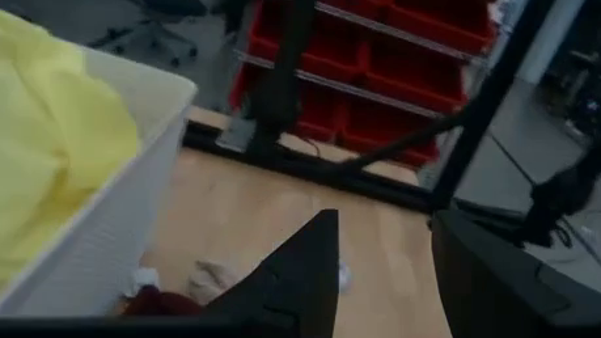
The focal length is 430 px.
Input: Which object has the greater depth, the spot at (100, 55) or the spot at (42, 265)?
Output: spot at (100, 55)
Input: Does the spot at (368, 42) lie farther from the camera than the spot at (142, 271)?
Output: Yes
Input: Which one is deeper in the image, the spot at (261, 97) or the spot at (386, 45)?
Output: spot at (386, 45)
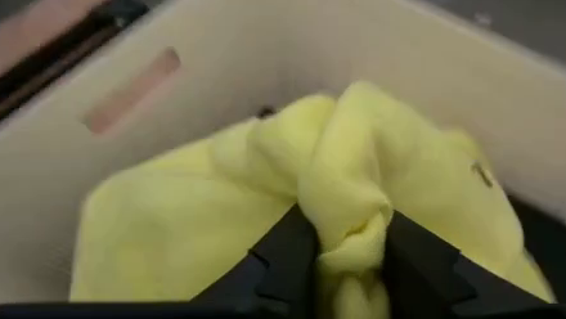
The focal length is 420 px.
Input: Which object has the greater depth, the spot at (14, 245) or the spot at (318, 70)?
Output: spot at (318, 70)
Input: Does the spot at (55, 296) lie farther from the camera than the spot at (400, 218)?
Output: Yes
Input: Which one is deeper in the image, the spot at (515, 90) or the spot at (75, 233)?
Output: spot at (75, 233)
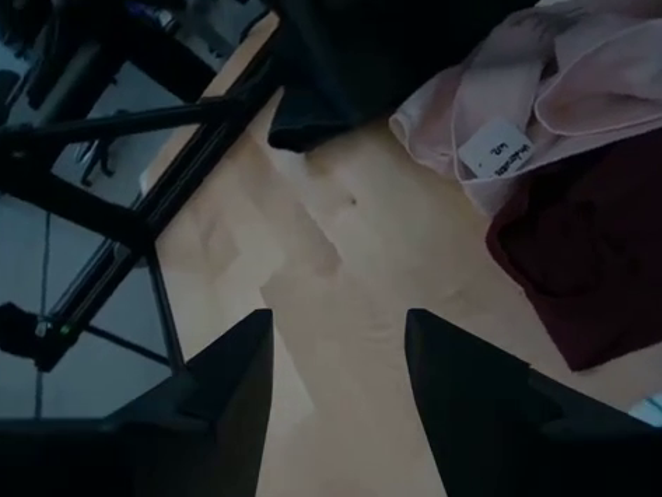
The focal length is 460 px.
Input: Which object has the greater depth, the spot at (619, 242) or the spot at (518, 182)?
Output: spot at (518, 182)
Input: Does the spot at (648, 170) lie farther from the camera than the spot at (466, 146)?
Output: No
Input: Which one is deeper in the image, the spot at (258, 233) or the spot at (588, 153)?
Output: spot at (258, 233)
